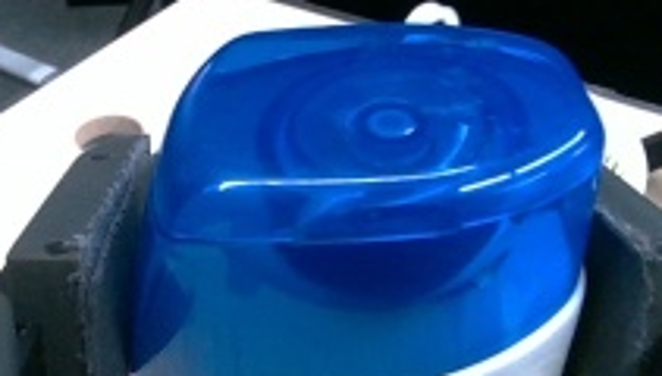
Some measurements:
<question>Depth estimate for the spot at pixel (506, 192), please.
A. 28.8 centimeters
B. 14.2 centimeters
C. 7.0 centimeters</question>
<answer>C</answer>
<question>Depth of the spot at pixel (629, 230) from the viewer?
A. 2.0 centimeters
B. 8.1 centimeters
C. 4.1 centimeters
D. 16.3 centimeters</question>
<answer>B</answer>
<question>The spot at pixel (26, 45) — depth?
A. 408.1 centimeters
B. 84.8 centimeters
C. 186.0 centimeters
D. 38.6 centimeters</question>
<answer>C</answer>
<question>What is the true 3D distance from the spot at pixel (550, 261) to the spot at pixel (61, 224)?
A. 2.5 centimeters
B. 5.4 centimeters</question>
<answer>B</answer>
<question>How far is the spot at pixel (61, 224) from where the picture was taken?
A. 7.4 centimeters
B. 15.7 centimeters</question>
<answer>A</answer>
